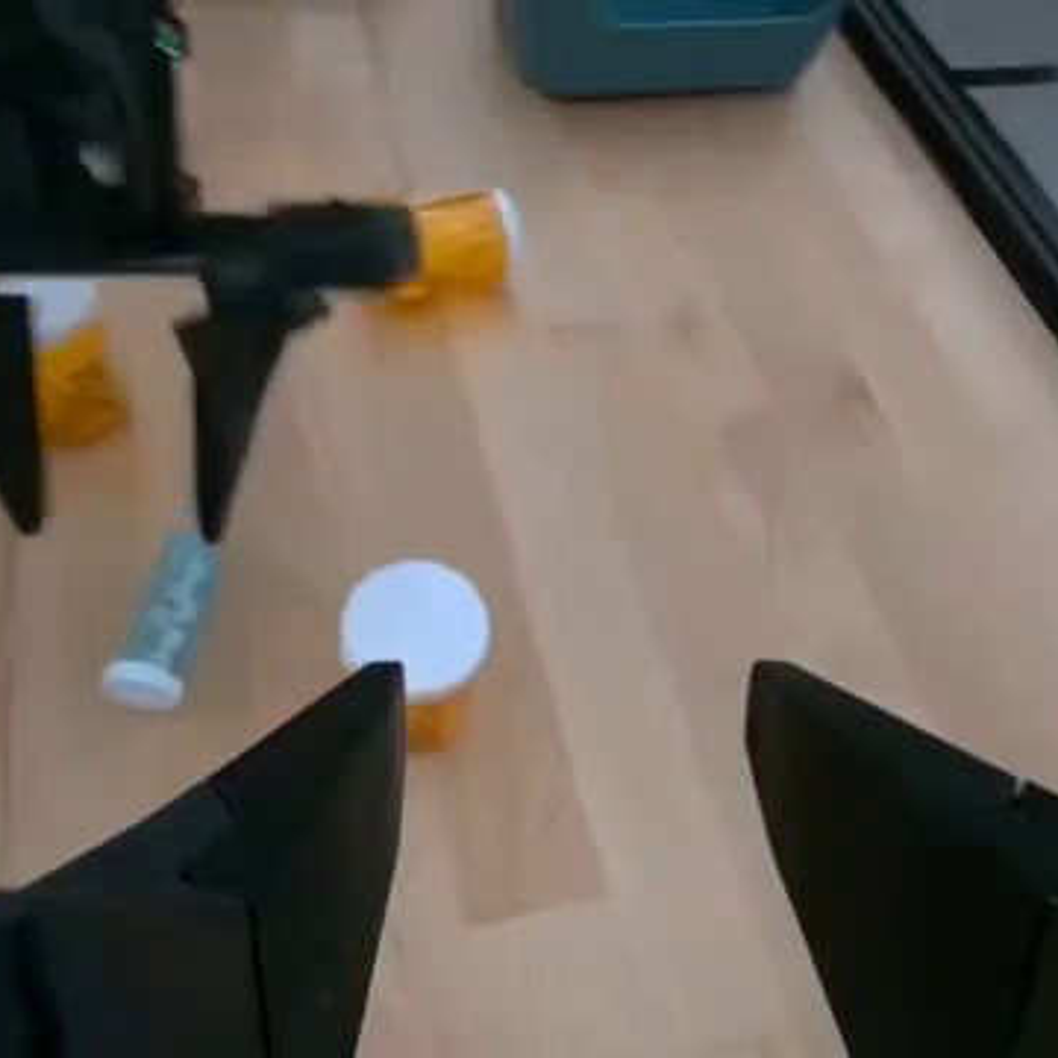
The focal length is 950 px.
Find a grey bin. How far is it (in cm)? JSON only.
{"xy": [601, 48], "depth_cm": 49.9}
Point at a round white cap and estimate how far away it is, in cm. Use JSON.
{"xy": [415, 621], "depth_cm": 28.7}
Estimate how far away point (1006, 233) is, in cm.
49.1
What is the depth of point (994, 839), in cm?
6.4
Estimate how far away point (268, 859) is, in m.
0.063
